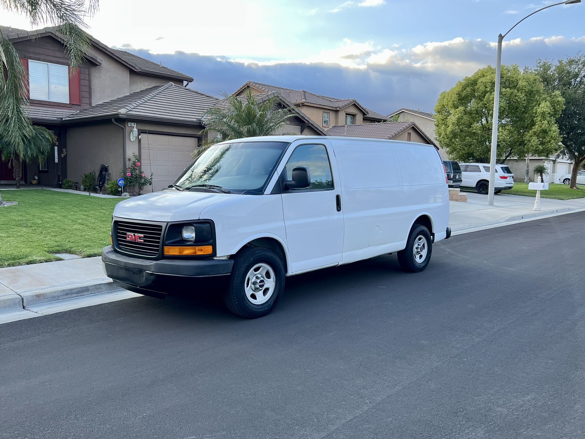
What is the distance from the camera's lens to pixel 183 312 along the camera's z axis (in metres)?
5.91

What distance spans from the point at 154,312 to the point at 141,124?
14.8 meters

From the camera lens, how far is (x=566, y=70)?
116ft

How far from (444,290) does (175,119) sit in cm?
1501

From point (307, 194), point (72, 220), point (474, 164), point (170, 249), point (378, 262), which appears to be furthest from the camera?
point (474, 164)

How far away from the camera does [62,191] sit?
67.2 ft

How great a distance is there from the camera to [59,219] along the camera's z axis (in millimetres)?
11969

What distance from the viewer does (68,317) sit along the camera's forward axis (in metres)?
5.71

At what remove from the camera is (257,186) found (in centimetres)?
583

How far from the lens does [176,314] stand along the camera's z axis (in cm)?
583

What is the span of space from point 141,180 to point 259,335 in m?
15.1

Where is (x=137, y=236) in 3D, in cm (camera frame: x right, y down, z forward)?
(-175, 19, 556)

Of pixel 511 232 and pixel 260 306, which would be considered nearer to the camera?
pixel 260 306

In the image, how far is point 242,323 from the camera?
5.51m

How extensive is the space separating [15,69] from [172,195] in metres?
9.57

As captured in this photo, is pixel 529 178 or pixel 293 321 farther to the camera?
pixel 529 178

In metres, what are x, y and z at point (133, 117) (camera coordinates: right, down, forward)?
(-5.94, -3.80, 18.42)

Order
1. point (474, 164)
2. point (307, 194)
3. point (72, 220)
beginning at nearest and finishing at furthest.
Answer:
point (307, 194), point (72, 220), point (474, 164)

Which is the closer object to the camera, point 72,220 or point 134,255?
point 134,255

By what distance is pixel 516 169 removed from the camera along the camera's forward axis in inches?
1996

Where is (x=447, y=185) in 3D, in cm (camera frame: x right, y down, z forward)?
(270, -59, 861)

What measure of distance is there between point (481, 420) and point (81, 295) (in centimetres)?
517

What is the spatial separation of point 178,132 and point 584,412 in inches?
737
